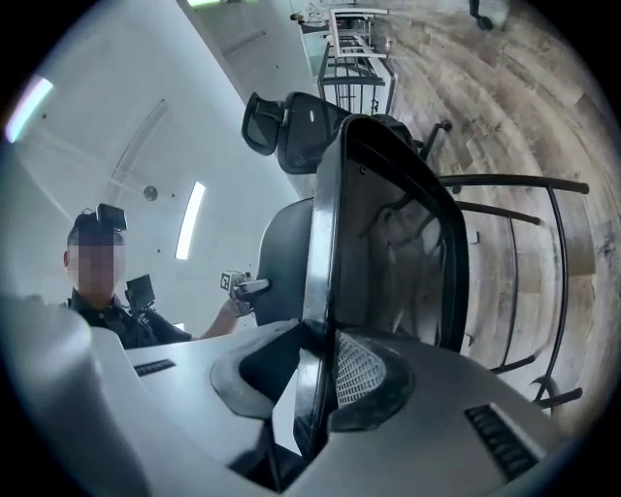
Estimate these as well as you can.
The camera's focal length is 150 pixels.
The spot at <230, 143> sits 2.5 m from the camera.
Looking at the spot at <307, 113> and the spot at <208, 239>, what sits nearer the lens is the spot at <307, 113>.
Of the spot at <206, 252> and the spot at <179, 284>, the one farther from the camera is the spot at <206, 252>.
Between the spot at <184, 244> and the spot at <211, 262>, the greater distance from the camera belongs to the spot at <211, 262>.
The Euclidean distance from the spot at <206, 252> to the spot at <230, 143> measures 2.5 m.
